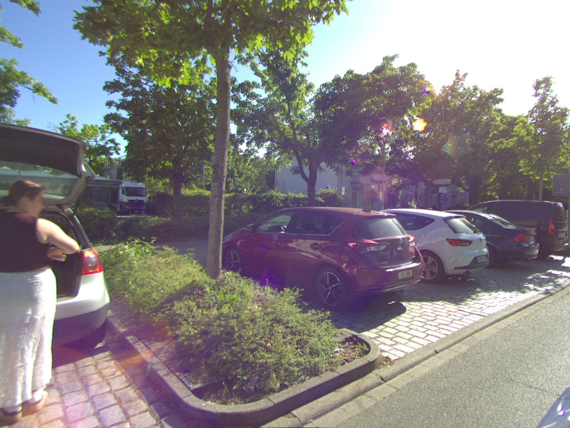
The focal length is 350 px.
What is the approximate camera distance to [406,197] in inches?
1551

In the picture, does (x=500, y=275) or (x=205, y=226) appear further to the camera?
(x=205, y=226)

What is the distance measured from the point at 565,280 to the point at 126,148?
14.3m

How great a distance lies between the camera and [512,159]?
83.0ft

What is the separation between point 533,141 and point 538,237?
5.81 meters

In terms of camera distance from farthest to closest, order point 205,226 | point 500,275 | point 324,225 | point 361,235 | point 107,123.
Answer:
point 107,123
point 205,226
point 500,275
point 324,225
point 361,235

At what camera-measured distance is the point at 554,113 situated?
12285 millimetres

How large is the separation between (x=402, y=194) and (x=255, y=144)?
21.5 metres

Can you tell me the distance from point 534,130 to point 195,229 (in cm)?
1347

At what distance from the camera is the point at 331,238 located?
5257 mm

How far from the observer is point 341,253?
198 inches

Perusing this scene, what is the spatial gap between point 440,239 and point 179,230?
830cm

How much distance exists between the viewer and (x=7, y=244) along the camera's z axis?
2531 millimetres

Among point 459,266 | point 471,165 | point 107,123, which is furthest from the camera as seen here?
point 471,165

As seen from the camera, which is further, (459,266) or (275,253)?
(459,266)

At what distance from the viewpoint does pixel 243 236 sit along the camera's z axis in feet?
22.7

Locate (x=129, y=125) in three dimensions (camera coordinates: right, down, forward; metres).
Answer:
(-6.17, -3.39, 14.19)

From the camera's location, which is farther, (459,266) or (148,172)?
(148,172)

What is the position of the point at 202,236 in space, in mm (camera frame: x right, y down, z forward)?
(-2864, 758, 12355)

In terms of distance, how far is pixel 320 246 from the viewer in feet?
17.6

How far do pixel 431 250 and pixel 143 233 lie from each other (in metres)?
8.55

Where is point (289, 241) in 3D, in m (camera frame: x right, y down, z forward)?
(0.07, 0.44, 5.90)

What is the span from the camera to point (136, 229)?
1126 centimetres
